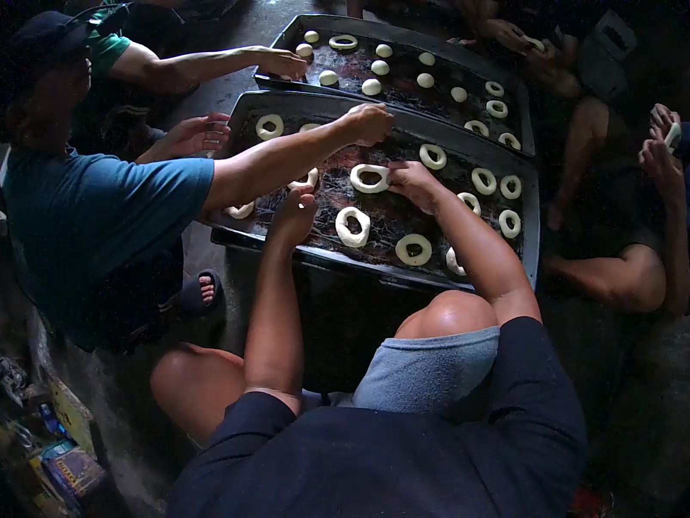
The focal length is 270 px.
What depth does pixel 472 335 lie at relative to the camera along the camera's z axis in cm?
26.9

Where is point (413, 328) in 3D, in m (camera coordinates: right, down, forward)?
(0.090, 0.092, 0.335)

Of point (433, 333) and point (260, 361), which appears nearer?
point (433, 333)

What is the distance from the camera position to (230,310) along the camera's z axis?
67.8cm

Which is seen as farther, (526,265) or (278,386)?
(526,265)

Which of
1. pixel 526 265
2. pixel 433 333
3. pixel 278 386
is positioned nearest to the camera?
pixel 433 333

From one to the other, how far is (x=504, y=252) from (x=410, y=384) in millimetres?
243

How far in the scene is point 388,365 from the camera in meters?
0.358

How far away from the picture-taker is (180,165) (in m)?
0.272

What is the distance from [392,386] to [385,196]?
401mm

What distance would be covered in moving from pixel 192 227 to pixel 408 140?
0.649 meters

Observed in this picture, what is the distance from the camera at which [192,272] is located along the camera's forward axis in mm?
686

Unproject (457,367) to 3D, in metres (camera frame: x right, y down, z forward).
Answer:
(0.132, 0.128, 0.273)

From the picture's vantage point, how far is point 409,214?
581 mm

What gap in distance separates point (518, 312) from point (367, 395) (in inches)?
11.00

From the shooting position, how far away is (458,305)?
297mm

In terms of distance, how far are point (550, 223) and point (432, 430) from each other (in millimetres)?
720

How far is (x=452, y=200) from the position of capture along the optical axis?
1.395ft

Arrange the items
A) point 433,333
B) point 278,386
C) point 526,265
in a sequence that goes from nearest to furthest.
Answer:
point 433,333
point 278,386
point 526,265

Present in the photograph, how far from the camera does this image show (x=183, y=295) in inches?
23.93

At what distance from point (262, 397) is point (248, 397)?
2.4 centimetres

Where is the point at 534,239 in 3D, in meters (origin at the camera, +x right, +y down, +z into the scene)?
(0.480, -0.050, 0.546)
